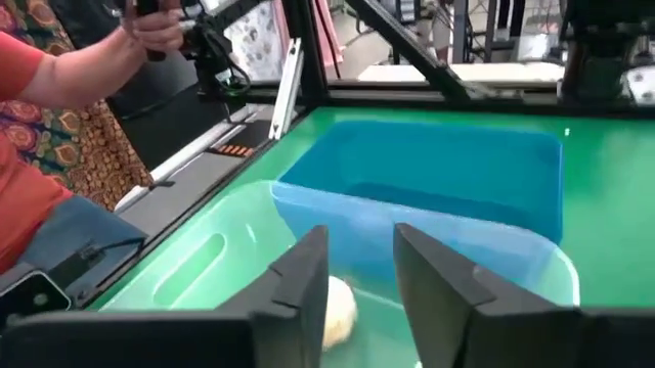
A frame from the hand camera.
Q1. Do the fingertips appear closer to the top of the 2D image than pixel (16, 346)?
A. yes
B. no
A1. A

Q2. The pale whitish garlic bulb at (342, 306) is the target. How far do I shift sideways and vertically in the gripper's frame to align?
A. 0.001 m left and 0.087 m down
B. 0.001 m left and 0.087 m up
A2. A

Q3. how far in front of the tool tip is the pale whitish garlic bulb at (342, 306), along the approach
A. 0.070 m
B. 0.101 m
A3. A

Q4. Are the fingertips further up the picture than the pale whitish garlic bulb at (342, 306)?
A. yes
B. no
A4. A

